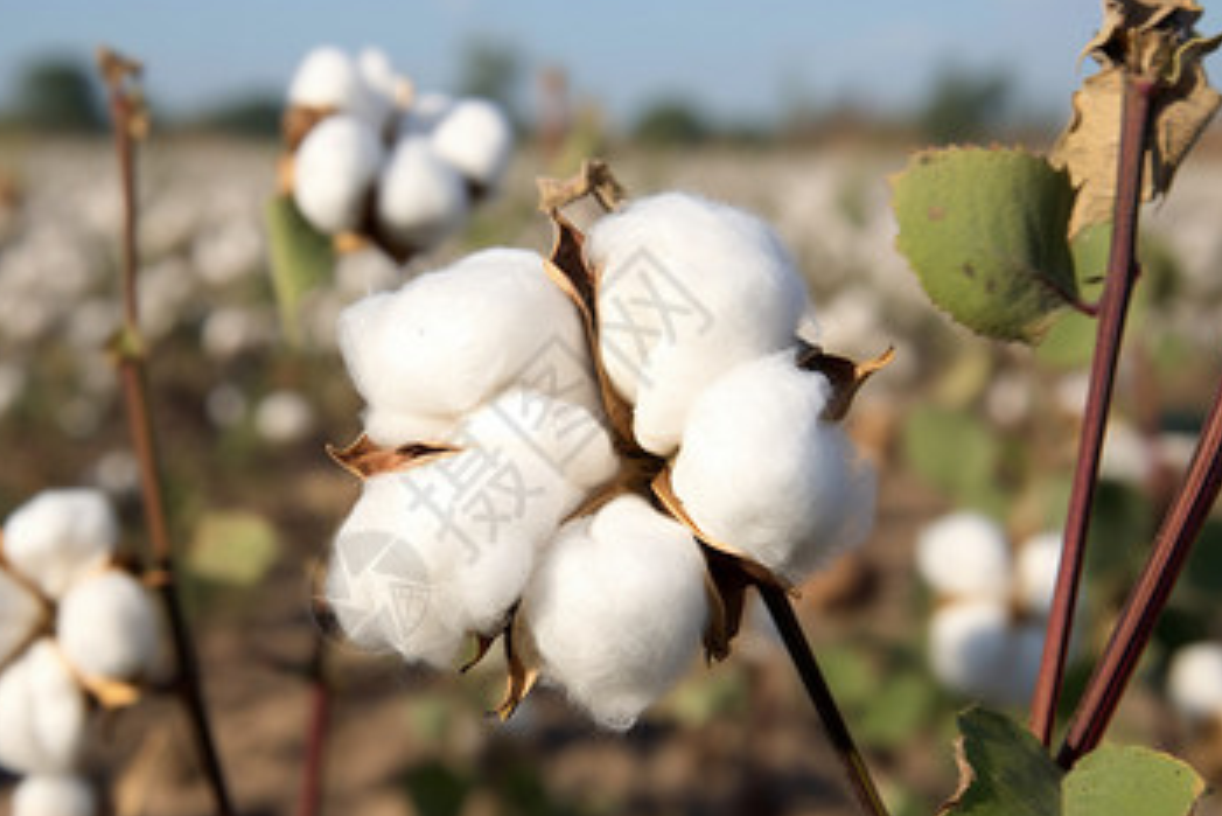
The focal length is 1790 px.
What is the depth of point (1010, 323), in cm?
27.1
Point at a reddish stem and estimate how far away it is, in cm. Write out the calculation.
Pixel: (1094, 400)
Opposite edges: (1045, 744), (1143, 85)
Size in pixels = √((1143 − 1045)² + (744 − 85)²) = 666 px
Real size ≈ 9.1 cm
Distance from the camera = focal length × real size / size in pixels = 1790 × 9.1 / 666 = 24.5 cm
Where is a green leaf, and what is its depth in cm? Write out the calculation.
Pixel: (989, 239)
Opposite edges: (929, 152), (1048, 323)
Size in pixels = √((1048 − 929)² + (323 − 152)²) = 208 px
Real size ≈ 3.1 cm
Distance from the camera = focal length × real size / size in pixels = 1790 × 3.1 / 208 = 26.7 cm
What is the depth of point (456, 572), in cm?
23.7
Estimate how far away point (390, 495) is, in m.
0.242
